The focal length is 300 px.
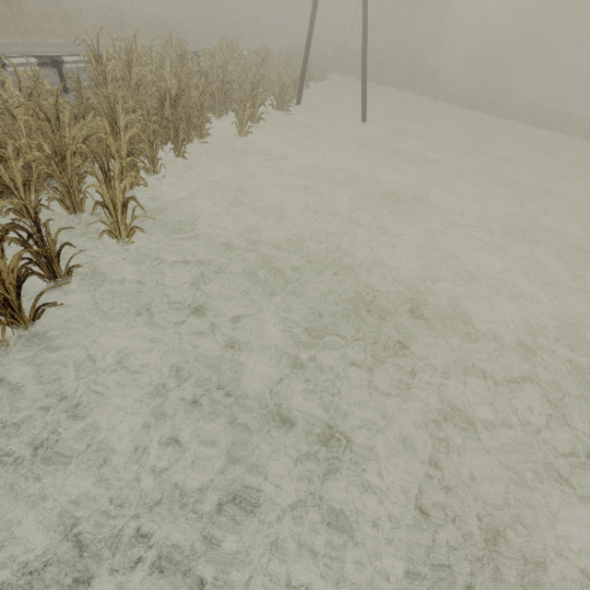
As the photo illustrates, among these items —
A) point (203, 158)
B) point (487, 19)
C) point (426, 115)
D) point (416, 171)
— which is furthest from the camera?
point (487, 19)

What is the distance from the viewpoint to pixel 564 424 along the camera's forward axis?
414 cm

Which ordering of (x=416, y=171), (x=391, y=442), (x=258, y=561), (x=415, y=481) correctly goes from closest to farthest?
(x=258, y=561) < (x=415, y=481) < (x=391, y=442) < (x=416, y=171)

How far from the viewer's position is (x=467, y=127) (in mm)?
24719

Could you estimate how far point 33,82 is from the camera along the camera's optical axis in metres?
6.68

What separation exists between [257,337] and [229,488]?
188 cm

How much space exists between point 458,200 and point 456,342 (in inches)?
295

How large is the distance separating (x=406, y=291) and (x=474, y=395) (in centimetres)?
220

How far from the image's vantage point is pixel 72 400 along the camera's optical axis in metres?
3.15

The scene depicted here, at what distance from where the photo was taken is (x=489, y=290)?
21.0ft

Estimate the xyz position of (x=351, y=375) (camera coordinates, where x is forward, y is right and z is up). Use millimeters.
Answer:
(4074, 783, -1114)

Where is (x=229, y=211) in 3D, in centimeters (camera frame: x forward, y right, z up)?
(680, -152, 192)

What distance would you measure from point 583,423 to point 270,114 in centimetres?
1635

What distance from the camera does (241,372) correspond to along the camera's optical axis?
379 centimetres

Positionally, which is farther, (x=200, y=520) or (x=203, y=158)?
(x=203, y=158)

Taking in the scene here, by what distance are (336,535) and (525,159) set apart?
2253cm

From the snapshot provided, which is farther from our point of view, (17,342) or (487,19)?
(487,19)

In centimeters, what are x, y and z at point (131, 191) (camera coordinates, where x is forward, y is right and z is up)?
(609, -338, 214)

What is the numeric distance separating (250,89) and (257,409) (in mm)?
11976

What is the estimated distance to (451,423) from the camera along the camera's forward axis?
12.5 feet

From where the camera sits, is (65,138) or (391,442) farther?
(65,138)

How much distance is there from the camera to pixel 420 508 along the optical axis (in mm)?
3021

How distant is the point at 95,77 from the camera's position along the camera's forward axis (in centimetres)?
727
